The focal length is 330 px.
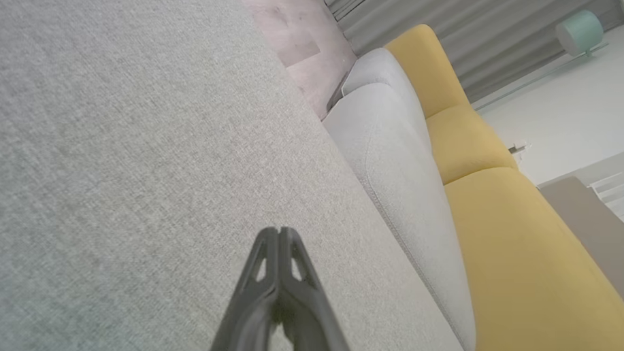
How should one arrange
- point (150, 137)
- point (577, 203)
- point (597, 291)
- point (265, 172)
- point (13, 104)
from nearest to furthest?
point (13, 104), point (150, 137), point (265, 172), point (597, 291), point (577, 203)

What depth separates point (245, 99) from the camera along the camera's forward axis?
0.811ft

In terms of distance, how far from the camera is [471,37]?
3356mm

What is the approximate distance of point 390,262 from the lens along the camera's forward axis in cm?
35.2

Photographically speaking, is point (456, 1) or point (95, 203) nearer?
point (95, 203)

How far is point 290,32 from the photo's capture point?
189.1 centimetres

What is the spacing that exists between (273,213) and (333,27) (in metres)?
3.191

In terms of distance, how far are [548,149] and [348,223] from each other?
224.8cm

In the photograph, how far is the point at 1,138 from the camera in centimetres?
10.1

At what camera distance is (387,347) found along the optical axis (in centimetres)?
25.0

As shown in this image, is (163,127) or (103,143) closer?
(103,143)

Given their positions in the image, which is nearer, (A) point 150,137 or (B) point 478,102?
(A) point 150,137

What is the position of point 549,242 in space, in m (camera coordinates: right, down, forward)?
(0.712, 0.203, 1.046)

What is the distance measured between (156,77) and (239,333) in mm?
158

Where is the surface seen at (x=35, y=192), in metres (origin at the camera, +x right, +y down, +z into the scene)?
(-0.093, 0.005, 0.102)

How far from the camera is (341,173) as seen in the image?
35.7 centimetres

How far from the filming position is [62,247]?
10.1cm

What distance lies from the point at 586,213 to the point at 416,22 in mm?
2473

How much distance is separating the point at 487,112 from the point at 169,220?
11.225ft

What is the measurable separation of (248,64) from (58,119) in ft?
0.604

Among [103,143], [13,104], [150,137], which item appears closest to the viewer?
[13,104]

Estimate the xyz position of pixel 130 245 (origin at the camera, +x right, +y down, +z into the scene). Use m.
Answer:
(-0.070, 0.027, 0.121)

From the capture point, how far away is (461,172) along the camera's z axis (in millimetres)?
1754
